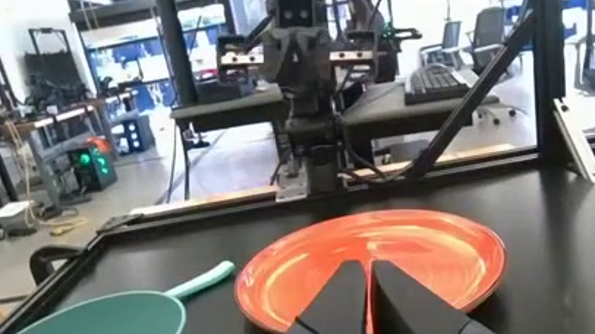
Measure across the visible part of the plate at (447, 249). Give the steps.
Actual size: about 26.7 cm
Opposite edges: (236, 283), (505, 250)
Size in the image = sqrt((505 - 236)^2 + (283 - 250)^2) = 271 px
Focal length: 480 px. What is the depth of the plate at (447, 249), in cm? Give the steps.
Distance = focal length * actual size / size in the image = 480 * 26.7 / 271 = 47.3 cm
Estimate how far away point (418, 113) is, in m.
1.075
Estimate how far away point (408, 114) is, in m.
1.083
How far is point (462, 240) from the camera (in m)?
0.505
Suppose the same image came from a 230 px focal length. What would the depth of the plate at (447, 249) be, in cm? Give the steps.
Distance = focal length * actual size / size in the image = 230 * 26.7 / 271 = 22.7 cm
